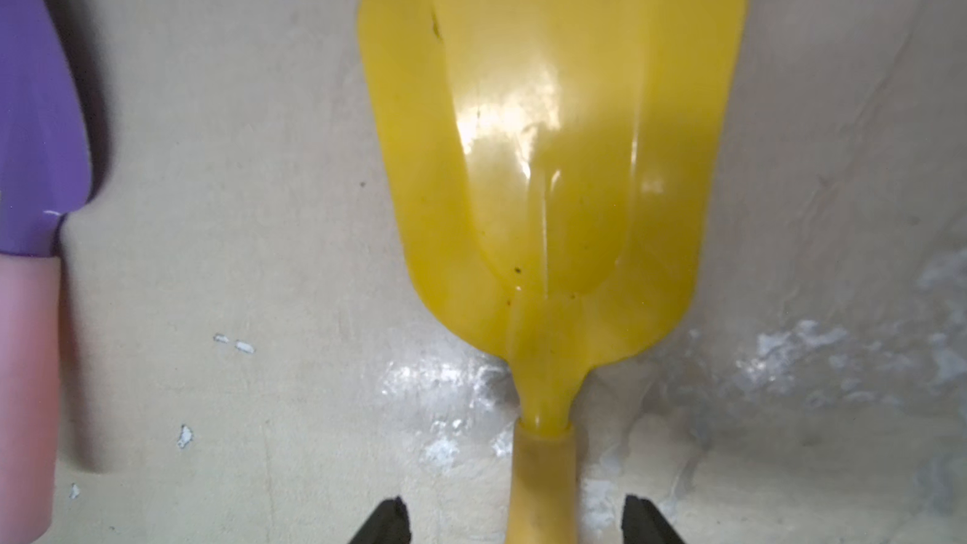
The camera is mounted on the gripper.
1. If the gripper closed right now aiming at the purple shovel at column 25, row 88, on which side of the gripper, from the camera's view, would the purple shovel at column 25, row 88 be left behind, right or left? Format: JSON
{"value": "left"}
2. If things can only be pushed leftward in the camera's view, which of the purple shovel at column 25, row 88 or the yellow shovel at column 550, row 55 should be pushed to widen the gap between them? Format: JSON
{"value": "the purple shovel"}
3. In 'the purple shovel at column 25, row 88 is ___ the camera than the yellow shovel at column 550, row 55', which phrase, closer to or farther from, would make the sentence right? Format: JSON
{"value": "farther from"}
